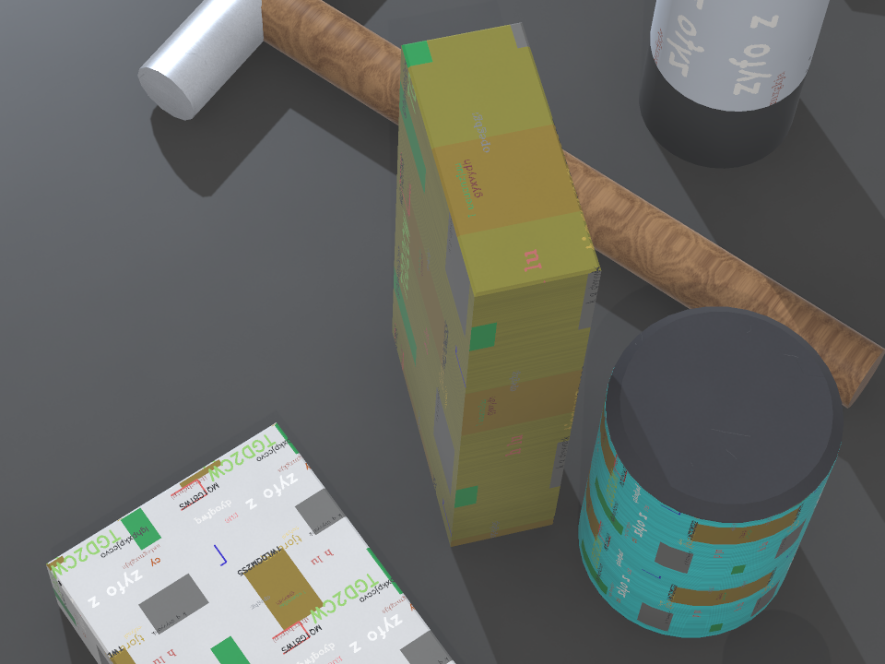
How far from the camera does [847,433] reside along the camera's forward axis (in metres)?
0.860

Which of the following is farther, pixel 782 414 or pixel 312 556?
pixel 312 556

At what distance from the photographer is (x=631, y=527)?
29.90 inches

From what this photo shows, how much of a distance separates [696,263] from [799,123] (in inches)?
3.66

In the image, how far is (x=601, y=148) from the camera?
91.1 centimetres

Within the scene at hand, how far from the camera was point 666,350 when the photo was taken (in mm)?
749

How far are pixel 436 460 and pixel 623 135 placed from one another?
16.6 centimetres

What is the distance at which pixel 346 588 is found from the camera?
2.576ft

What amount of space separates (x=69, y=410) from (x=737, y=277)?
0.243 m

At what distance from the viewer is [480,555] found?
833 mm

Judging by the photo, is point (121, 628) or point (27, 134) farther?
point (27, 134)

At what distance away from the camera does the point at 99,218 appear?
89.0 centimetres

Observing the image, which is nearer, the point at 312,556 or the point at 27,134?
the point at 312,556

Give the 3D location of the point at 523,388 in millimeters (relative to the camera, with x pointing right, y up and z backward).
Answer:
(25, -17, -733)

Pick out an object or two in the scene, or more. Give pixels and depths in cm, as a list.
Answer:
- box [489,279]: 67.2 cm

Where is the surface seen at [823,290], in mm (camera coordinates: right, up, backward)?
(141, 15, -886)

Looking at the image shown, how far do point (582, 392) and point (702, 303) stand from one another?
54 millimetres

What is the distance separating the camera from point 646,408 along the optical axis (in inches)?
29.11
